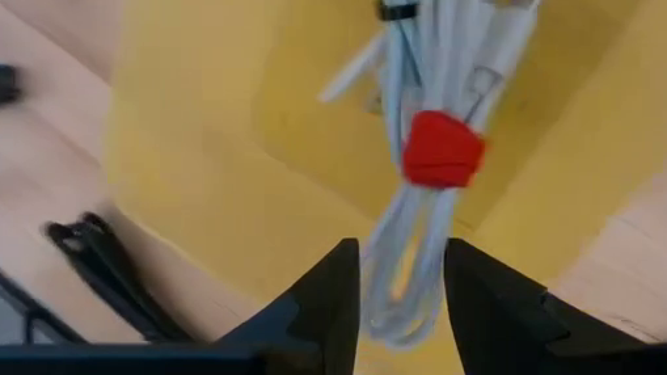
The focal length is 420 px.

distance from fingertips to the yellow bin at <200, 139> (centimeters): 13
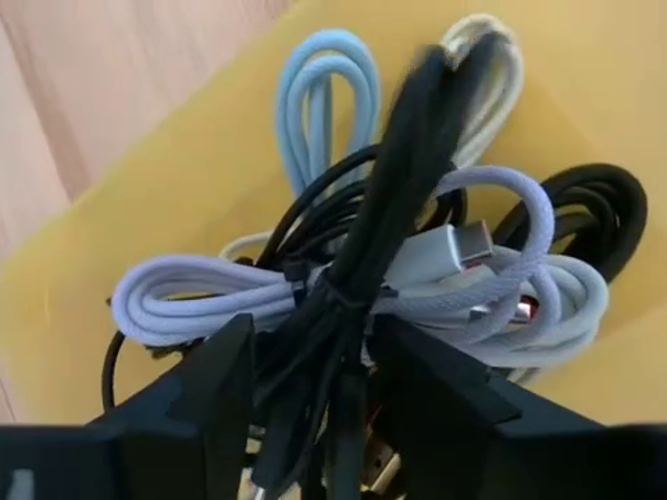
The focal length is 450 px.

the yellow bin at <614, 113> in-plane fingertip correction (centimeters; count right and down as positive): (9, -5)
